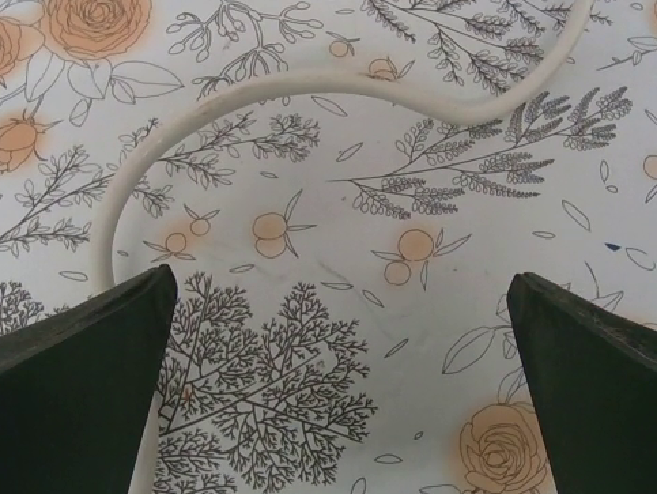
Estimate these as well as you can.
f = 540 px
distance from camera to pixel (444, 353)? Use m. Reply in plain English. Pixel (444, 353) lies at roughly 0.167 meters from the camera.
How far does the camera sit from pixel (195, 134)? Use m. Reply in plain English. Looking through the camera, pixel (195, 134) is about 0.182 meters away.
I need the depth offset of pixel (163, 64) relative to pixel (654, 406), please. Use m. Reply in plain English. Measured from the camera, pixel (163, 64) sits behind pixel (654, 406) by 0.109 meters.
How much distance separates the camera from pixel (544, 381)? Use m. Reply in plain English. From the look of it, pixel (544, 381) is 0.124 meters from the camera.
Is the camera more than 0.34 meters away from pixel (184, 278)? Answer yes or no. no
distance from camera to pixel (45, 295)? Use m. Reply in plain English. Pixel (45, 295) sits 0.171 meters from the camera.
